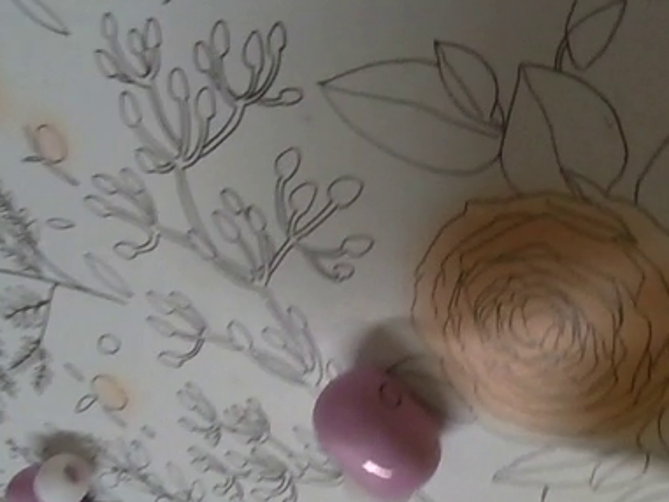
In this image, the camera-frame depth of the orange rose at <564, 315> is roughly 9 centimetres.
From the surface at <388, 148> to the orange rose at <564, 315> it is 3 centimetres.
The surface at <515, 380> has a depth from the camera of 10 centimetres.
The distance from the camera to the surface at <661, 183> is 8 centimetres.
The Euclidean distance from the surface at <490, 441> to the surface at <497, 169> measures 4 centimetres.
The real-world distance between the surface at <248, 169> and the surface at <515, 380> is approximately 5 centimetres.
